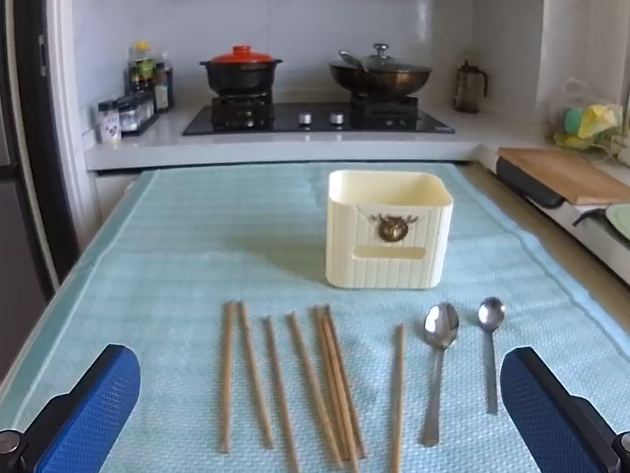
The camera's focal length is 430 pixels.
- In a 1x2 grid whose cells are indexed by increasing x, which cell contains the wooden board at column 559, row 169, column 0 or column 1?
- Column 1
- Which image direction, left or right, takes a centred tool toward the wooden board at column 559, row 169?
- Right
